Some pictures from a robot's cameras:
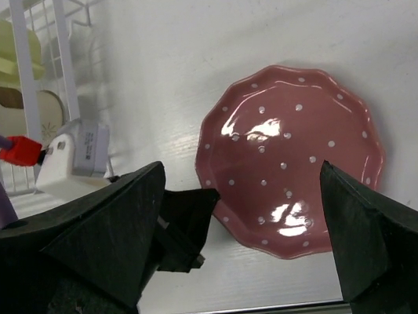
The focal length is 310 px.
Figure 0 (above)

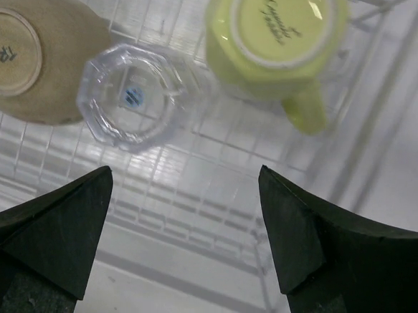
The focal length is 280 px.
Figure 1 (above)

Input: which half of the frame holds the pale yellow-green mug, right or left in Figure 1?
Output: Right.
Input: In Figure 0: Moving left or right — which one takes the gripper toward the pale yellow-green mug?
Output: Left.
